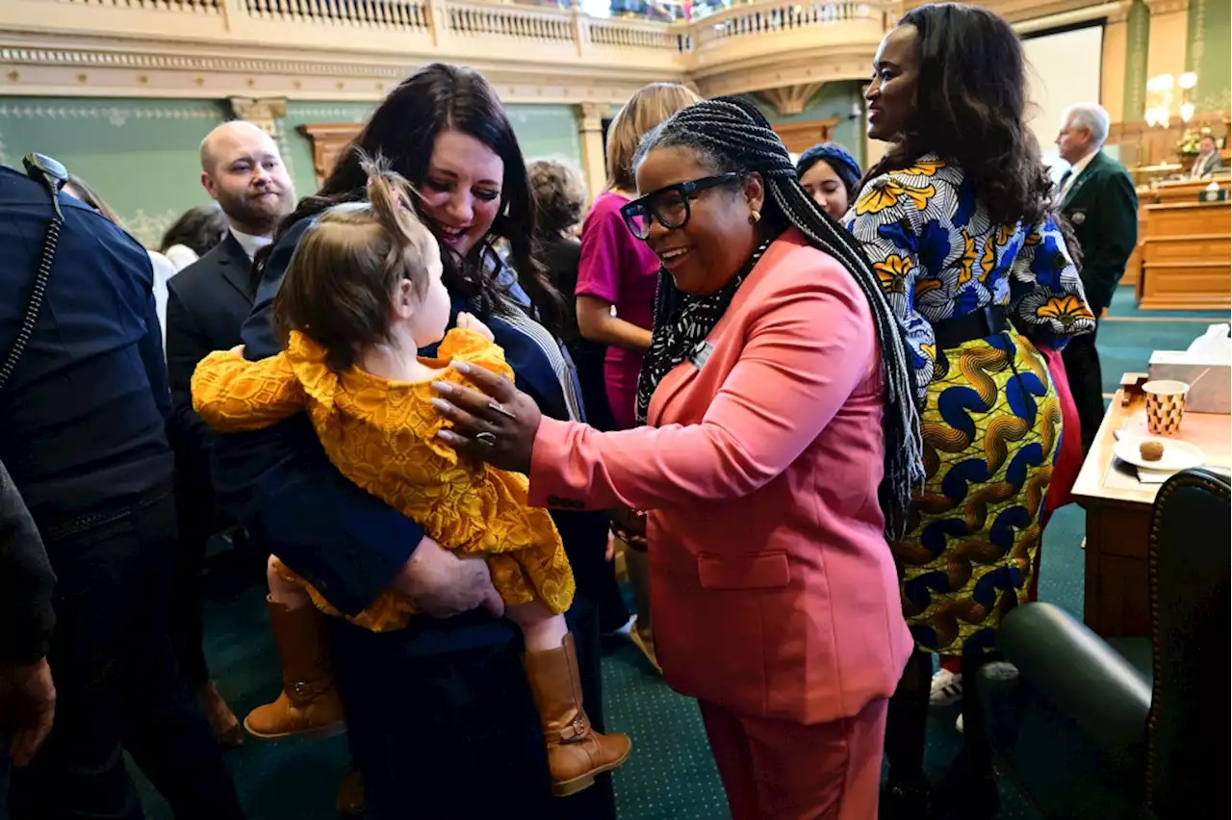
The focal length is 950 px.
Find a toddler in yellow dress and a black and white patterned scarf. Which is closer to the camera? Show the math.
Toddler in yellow dress: pixel (399, 459), depth ≈ 112.2 cm
Black and white patterned scarf: pixel (681, 327), depth ≈ 125.3 cm
Comparison: 112.2 < 125.3
Closer: toddler in yellow dress
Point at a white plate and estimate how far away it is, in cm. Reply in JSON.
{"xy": [1169, 458], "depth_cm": 172.2}
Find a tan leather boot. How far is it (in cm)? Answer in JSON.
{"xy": [570, 722], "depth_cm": 126.8}
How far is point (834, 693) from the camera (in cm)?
117.6
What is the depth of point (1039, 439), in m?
1.550
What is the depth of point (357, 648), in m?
1.219
